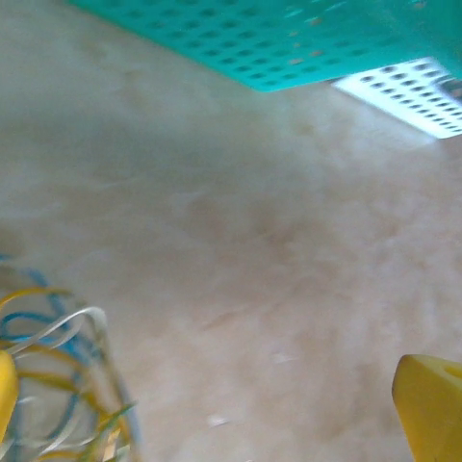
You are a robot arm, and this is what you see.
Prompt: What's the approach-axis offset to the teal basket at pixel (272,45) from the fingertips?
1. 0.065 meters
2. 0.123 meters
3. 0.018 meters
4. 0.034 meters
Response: 2

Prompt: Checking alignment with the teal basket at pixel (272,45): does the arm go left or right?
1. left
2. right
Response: 2

